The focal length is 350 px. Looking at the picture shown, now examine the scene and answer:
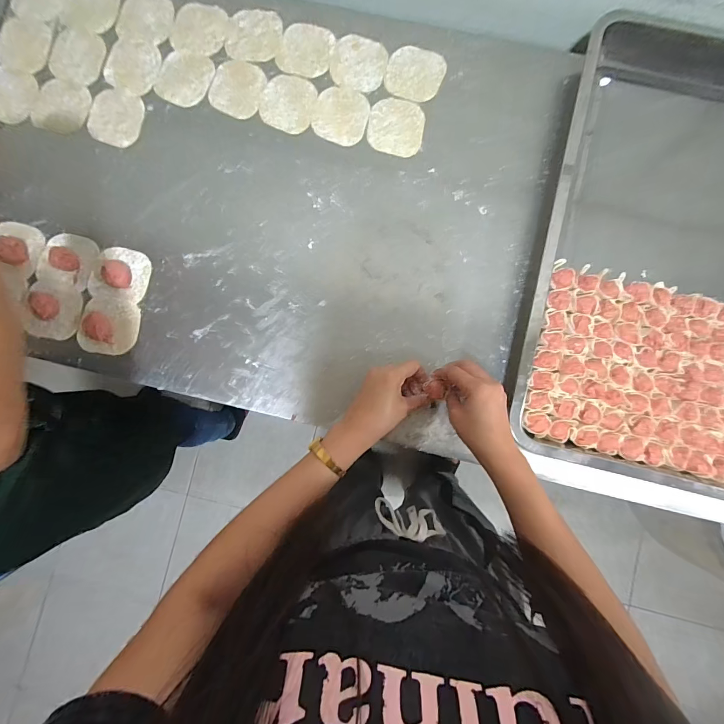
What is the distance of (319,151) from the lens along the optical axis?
50.3 cm

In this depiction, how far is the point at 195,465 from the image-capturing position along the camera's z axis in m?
1.240

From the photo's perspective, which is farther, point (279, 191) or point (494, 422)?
point (279, 191)

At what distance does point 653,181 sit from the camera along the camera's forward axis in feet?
1.990

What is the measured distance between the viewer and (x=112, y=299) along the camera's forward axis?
1.580ft

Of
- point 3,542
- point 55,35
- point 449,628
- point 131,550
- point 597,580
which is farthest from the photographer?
point 131,550

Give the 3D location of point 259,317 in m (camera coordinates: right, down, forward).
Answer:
(-0.143, -0.063, 0.487)

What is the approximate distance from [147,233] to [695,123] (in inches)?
33.56

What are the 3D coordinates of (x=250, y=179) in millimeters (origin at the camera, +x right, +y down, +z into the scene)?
(-160, -263, 503)

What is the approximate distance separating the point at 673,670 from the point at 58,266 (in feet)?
6.983

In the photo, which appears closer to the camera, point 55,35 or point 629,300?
point 629,300

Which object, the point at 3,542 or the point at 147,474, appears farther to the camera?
the point at 147,474

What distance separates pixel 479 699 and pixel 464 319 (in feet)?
1.306

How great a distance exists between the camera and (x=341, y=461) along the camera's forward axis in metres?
0.385

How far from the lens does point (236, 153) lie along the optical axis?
505mm

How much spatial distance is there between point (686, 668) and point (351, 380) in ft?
5.739

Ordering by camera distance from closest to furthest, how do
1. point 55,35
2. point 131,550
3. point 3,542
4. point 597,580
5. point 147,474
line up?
point 597,580, point 3,542, point 55,35, point 147,474, point 131,550

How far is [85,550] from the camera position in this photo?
1207 mm

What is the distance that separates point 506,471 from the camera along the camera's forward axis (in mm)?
364

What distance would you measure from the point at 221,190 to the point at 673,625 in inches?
78.42

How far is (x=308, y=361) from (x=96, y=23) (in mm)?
585

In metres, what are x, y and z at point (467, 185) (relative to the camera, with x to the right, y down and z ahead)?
(0.151, -0.251, 0.496)

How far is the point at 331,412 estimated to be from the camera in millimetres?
476
